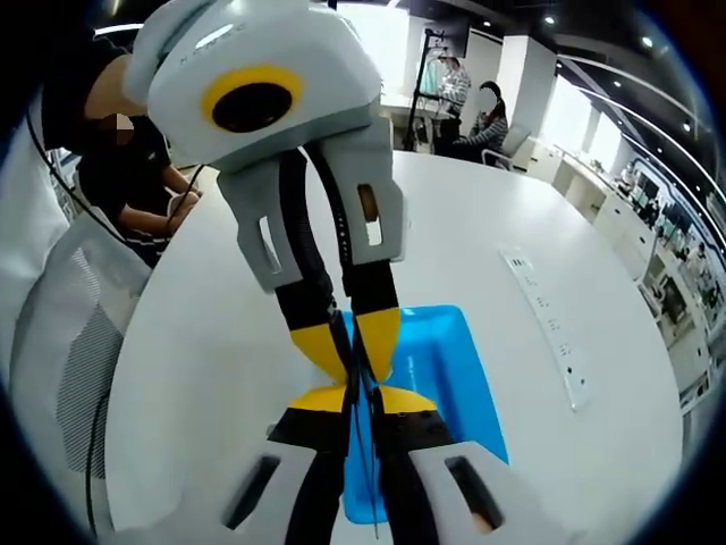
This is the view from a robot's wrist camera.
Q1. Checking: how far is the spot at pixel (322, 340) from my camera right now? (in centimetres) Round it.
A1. 11 centimetres

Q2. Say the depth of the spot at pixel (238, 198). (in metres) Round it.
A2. 0.10 metres

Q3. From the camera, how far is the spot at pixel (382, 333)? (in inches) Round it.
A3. 4 inches

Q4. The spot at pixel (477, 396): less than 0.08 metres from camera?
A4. no

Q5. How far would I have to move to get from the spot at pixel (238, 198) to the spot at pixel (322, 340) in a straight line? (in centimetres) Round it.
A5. 8 centimetres

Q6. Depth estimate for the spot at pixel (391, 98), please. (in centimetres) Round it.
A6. 216 centimetres

